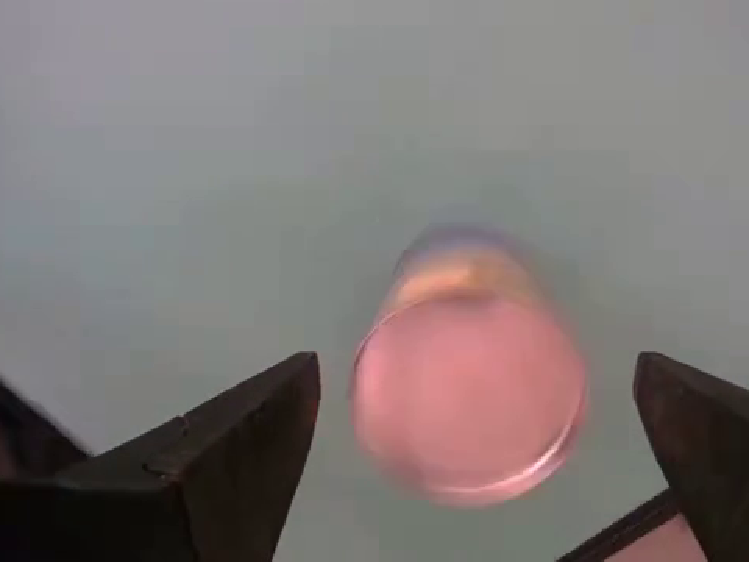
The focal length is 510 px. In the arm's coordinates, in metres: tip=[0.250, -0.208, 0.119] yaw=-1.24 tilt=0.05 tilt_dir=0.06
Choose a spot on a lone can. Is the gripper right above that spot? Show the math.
Lone can: pixel (467, 389)
Spot straight below the gripper: (474, 348)
Gap right in the picture: about -0.002 m
Gap up in the picture: about -0.011 m
Picture right, in the arm's axes = (cos(yaw), sin(yaw)) = (cos(-1.24), sin(-1.24)) = (0.325, -0.946)
Picture up, in the arm's axes = (-sin(yaw), cos(yaw)) = (0.946, 0.325)
Move = gap right * picture right + gap up * picture up = -0.002 * (0.325, -0.946) + (-0.011) * (0.946, 0.325) = (-0.011, -0.002) m
Goal = tip + move = (0.250, -0.208) + (-0.011, -0.002) = (0.239, -0.210) m
Distance to move = sqrt((-0.011)^2 + (-0.002)^2) = 0.011 m
Lined up (within 0.02 m)? 0.011 < 0.02, so yes
